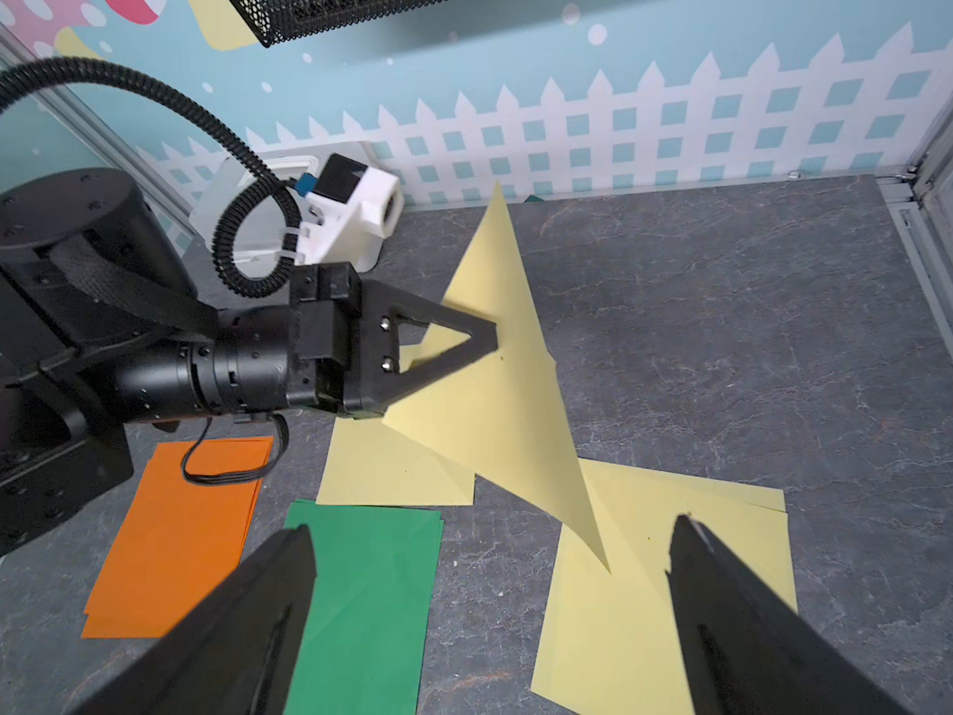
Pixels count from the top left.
the held yellow sheet at (495,406) horizontal offset from tool tip - Right by 0.6 cm.
the held yellow sheet at (495,406) depth from viewpoint - 24.4 cm.
